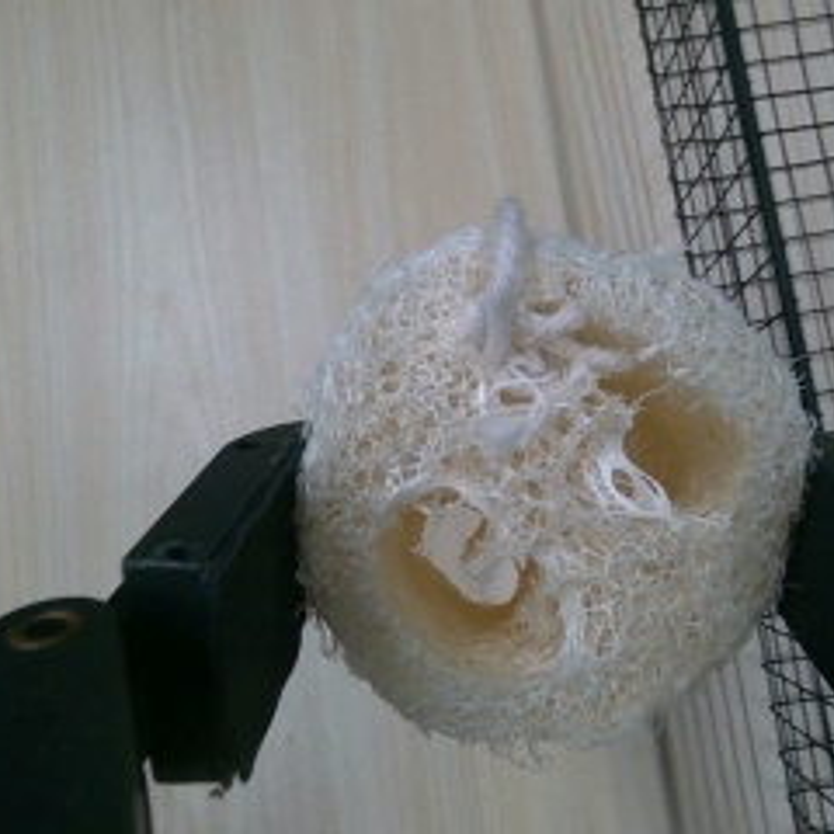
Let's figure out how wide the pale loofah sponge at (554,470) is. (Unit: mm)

Roughly 49 millimeters

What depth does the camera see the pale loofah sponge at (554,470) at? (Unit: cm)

Roughly 7.1 centimeters

